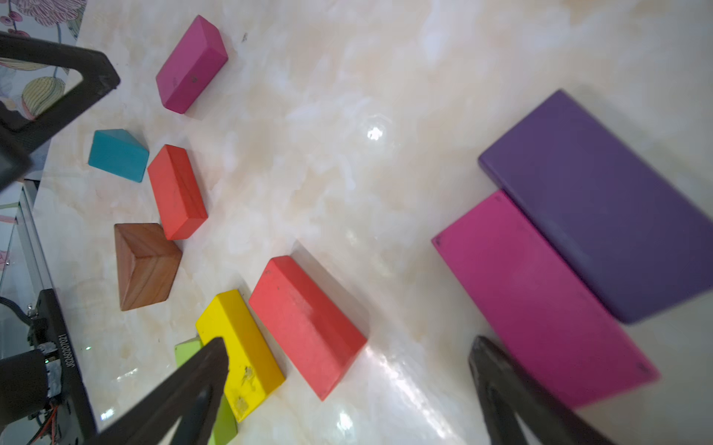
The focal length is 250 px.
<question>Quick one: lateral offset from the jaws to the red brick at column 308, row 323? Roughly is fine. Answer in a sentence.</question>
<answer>It comes to 2 centimetres left.</answer>
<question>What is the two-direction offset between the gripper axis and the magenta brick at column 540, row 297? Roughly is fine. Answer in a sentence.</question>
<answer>It needs 6 centimetres right and 3 centimetres up.</answer>
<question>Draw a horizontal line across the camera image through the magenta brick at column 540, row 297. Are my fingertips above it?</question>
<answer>No.</answer>
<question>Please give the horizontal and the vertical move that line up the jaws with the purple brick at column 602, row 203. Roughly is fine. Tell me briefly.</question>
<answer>Roughly 7 centimetres right and 6 centimetres up.</answer>
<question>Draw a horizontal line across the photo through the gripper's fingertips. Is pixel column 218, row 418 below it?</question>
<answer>Yes.</answer>
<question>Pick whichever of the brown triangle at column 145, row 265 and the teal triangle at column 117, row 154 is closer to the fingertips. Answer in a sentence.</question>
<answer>The brown triangle is the nearer one.</answer>
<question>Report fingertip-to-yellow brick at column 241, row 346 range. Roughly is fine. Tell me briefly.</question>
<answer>Looks like 7 centimetres.</answer>
